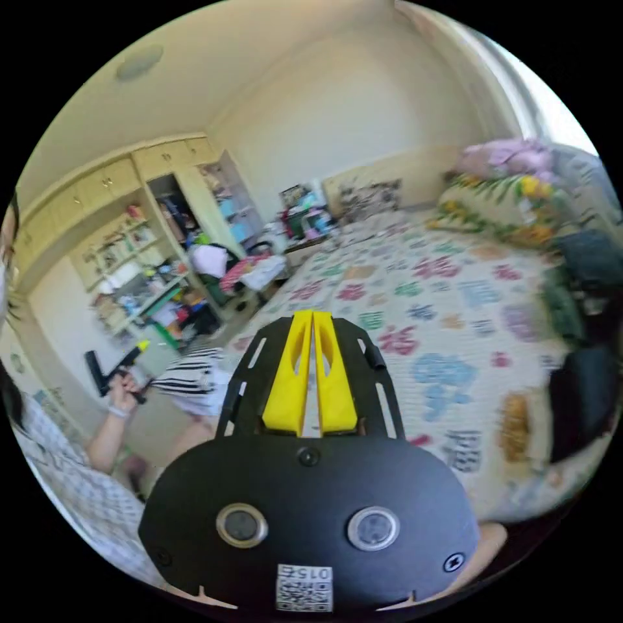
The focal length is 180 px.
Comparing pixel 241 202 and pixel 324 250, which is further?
pixel 241 202

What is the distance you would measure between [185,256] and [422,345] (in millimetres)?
2099

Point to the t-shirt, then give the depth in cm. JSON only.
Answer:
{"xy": [190, 385], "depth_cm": 40.6}

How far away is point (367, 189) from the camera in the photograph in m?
1.286

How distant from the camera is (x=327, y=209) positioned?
164.2cm

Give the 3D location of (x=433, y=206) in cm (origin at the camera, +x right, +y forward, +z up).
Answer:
(102.6, 118.8, 93.1)

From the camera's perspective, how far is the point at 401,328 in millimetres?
408

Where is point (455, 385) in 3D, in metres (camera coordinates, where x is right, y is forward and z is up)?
(0.248, 0.245, -0.120)

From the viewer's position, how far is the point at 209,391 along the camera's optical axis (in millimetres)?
424

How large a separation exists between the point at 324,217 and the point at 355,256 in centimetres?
88.9

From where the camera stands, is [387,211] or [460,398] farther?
[387,211]

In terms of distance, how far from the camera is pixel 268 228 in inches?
67.09

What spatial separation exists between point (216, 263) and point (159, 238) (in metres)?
0.976

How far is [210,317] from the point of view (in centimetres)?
180.8

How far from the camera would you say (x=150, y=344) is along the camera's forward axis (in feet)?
4.300

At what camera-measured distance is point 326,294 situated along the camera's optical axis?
704mm

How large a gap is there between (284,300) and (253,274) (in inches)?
20.20

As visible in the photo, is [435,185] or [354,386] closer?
[354,386]
